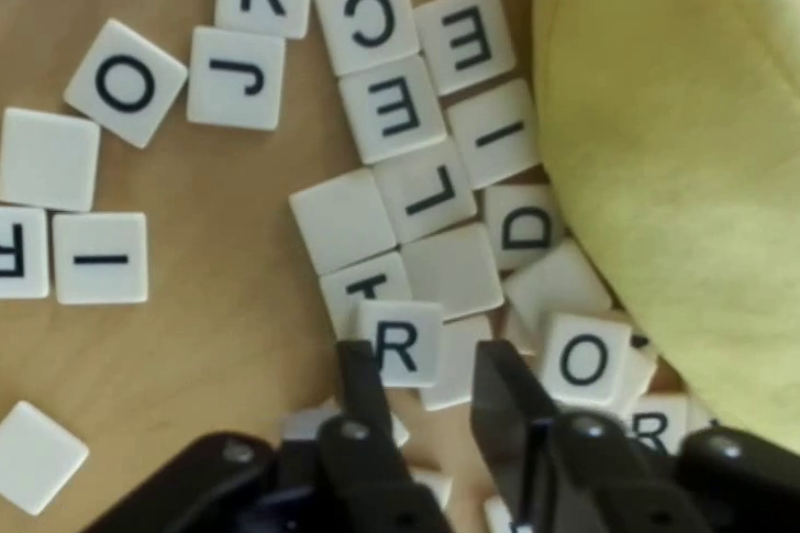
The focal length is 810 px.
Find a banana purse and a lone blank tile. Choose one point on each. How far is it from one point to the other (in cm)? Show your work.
Banana purse: pixel (675, 168), depth ≈ 14.9 cm
Lone blank tile: pixel (30, 456), depth ≈ 17.6 cm
Offset in the image plane ≈ 14.1 cm
Depth offset = 17.6 − 14.9 = 2.7 cm
Total distance = √(offset in the image plane² + depth offset²) = √(14.1² + 2.7²) = 14.4 cm
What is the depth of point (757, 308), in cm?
16.1
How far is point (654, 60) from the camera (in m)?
0.141
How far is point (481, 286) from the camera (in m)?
0.180
